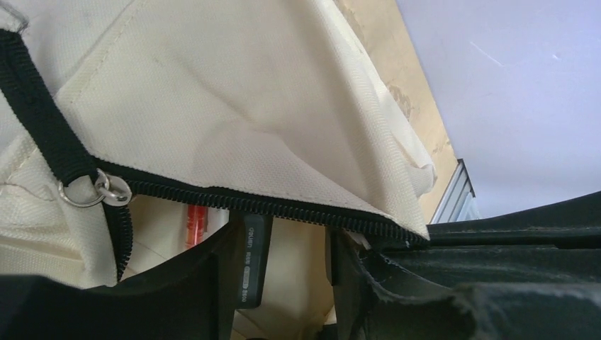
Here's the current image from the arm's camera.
1. Distance, please: fingertips to the black strap at (x=23, y=88).
108 mm.
2. Is the separation between the bag at (x=213, y=104) and the tool tip below 30 mm? Write 1 for yes and 0 for no.
0
